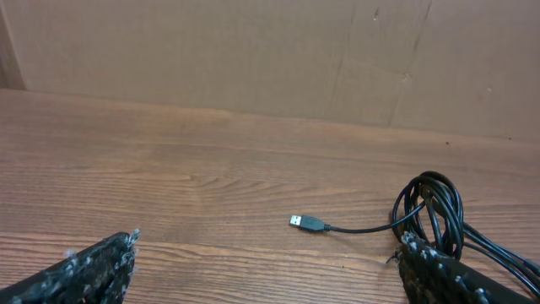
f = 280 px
Q1. Please estimate the fingertips' distance from the small connector near x=310, y=224.
A1. Around 9.6 in, I'd say.

